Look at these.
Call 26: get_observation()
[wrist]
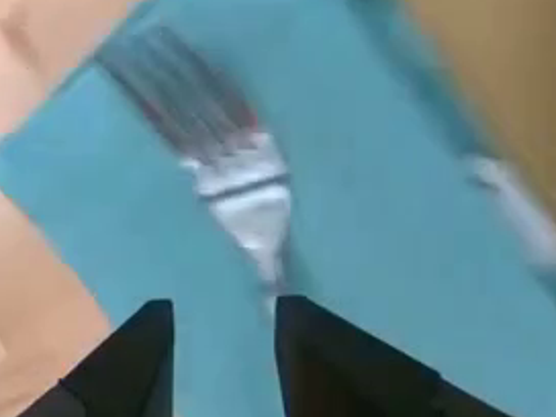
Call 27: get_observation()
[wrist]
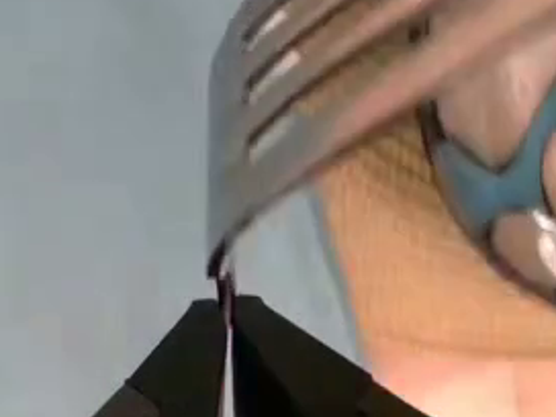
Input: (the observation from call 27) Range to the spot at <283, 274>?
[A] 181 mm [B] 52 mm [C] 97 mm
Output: A
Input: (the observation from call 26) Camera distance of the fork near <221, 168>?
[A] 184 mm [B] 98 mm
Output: A
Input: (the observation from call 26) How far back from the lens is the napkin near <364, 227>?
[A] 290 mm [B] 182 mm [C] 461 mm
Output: B
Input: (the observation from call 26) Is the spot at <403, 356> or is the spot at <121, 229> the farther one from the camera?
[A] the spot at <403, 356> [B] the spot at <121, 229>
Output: B
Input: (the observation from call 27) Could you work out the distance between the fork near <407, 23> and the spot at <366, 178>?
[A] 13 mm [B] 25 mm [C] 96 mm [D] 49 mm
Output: D
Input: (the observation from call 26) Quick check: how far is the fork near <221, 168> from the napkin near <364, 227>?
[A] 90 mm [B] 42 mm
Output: B
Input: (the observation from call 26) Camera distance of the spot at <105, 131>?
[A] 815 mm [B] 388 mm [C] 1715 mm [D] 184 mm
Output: D
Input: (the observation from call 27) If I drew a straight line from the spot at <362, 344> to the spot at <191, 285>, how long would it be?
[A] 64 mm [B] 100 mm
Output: A
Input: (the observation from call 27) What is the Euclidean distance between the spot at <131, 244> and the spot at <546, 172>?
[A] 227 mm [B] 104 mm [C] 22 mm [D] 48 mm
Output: B
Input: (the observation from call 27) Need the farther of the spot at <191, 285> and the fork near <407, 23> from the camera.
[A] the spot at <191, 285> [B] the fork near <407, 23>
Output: A
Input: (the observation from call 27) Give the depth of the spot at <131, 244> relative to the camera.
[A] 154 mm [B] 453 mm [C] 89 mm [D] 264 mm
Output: A
